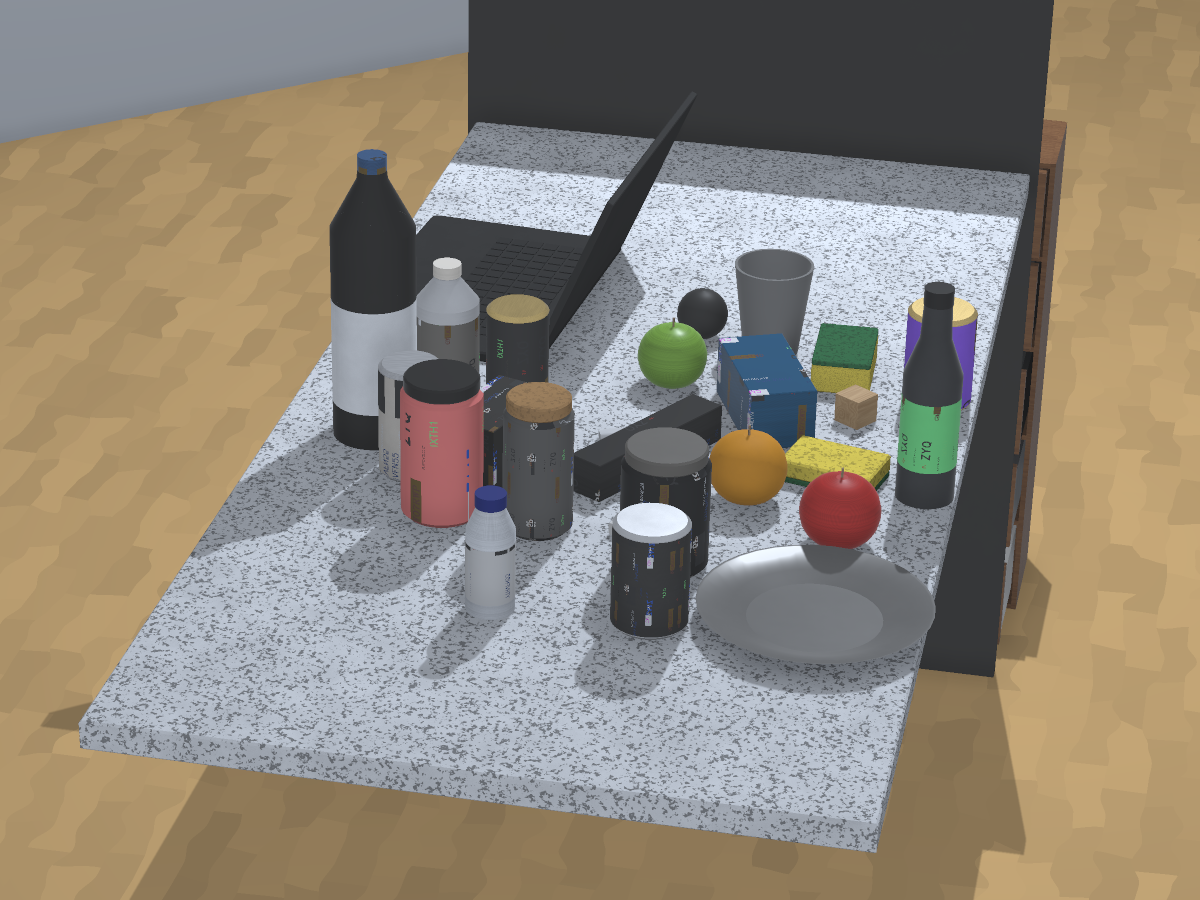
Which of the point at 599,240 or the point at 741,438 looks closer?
the point at 741,438

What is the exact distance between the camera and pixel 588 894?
3.933 meters

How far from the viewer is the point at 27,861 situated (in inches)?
156.34

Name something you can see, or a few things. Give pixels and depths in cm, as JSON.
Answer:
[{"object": "sponge", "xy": [844, 357], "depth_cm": 349.8}]

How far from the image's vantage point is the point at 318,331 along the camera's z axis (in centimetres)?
534.4

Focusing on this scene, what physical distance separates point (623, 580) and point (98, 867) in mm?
1210

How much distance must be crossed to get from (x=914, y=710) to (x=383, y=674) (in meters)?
1.500

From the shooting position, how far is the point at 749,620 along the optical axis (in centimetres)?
305.8

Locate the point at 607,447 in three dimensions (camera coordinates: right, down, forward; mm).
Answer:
(8, -3, 3289)

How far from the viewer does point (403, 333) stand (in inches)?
130.60

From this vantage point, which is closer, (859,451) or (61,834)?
(859,451)

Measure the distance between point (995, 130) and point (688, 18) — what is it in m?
0.409

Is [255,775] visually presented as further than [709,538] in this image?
Yes

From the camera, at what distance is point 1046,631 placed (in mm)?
4519

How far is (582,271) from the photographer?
11.440 feet

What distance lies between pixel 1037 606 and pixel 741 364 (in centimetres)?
129.5

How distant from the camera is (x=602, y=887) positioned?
3.947 metres

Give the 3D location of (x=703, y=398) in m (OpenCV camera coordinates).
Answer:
(0.108, -0.054, 3.394)
